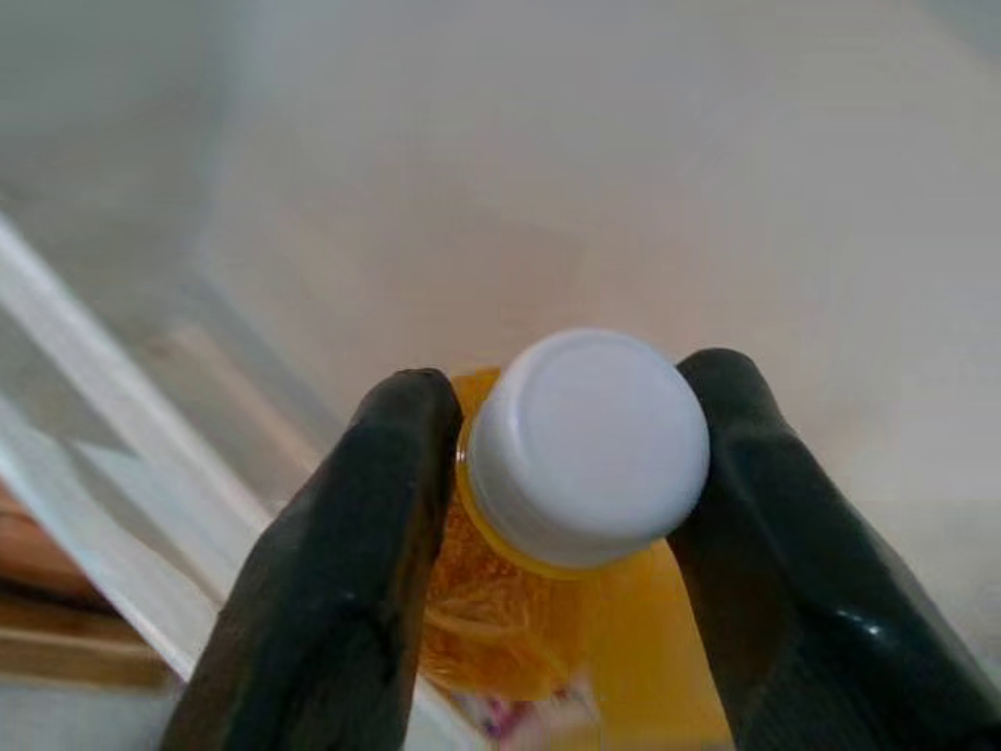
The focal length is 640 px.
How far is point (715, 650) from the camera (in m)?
0.075
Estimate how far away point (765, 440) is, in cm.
7.4
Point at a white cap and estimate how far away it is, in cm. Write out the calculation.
Pixel: (587, 445)
Edge pixels: (483, 512), (687, 385)
Apparent size = sqrt((687 - 483)^2 + (512 - 385)^2) = 240 px
Real size ≈ 3.0 cm
Depth = focal length * real size / apparent size = 640 * 3.0 / 240 = 8.0 cm
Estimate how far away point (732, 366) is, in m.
0.090
